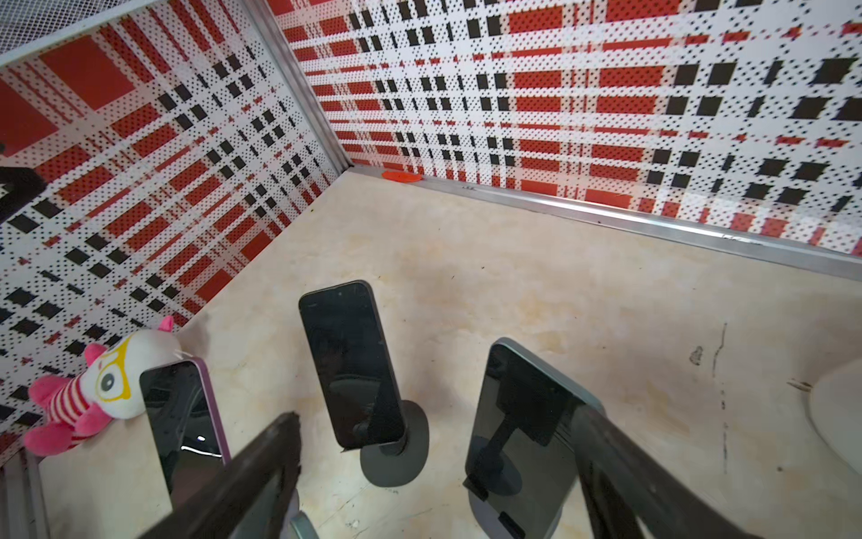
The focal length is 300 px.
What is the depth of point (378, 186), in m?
0.681
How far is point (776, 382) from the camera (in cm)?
28.5
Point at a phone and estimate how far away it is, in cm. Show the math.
Pixel: (339, 309)
Endpoints: (331, 287), (374, 444)
Span in the image = sqrt((374 - 331)^2 + (444 - 287)^2) = 163 px
Actual span ≈ 14.7 cm
Distance from the camera = focal length * actual span / span in the image = 300 * 14.7 / 163 = 27.1 cm
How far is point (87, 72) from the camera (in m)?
0.448
